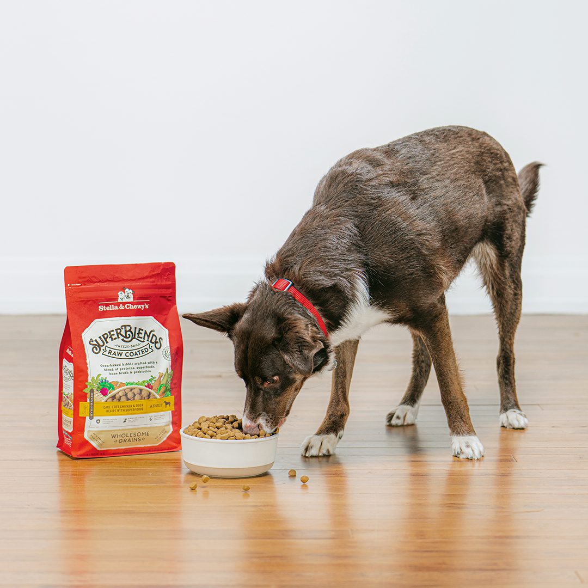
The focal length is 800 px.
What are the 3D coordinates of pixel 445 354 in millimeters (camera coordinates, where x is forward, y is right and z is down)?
(2705, 513, 205)

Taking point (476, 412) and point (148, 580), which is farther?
point (476, 412)

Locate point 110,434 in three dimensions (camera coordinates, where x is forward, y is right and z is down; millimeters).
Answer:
(2598, -595, 455)

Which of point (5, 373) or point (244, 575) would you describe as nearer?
point (244, 575)

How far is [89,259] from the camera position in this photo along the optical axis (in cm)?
588

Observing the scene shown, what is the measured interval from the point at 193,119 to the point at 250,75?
0.52 metres

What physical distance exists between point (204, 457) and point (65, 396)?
547mm

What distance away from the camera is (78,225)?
19.2 feet

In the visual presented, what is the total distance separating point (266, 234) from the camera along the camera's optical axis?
233 inches

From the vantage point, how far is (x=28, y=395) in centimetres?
345

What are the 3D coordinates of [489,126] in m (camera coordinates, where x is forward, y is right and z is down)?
(5.79, 1.41, -1.21)

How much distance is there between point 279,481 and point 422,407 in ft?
3.68

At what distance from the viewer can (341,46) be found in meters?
5.73

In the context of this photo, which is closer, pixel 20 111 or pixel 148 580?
pixel 148 580

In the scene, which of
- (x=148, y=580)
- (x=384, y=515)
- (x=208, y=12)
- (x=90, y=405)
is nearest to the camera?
(x=148, y=580)

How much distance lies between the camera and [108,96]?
5.79 meters

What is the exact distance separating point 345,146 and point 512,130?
1.21m

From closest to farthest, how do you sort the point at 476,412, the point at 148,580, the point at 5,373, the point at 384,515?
the point at 148,580 → the point at 384,515 → the point at 476,412 → the point at 5,373

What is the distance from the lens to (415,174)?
2.75 meters

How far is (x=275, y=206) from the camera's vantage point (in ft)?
19.4

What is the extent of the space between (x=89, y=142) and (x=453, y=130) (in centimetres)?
354

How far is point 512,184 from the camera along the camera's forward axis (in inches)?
122

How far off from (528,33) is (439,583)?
16.1 feet
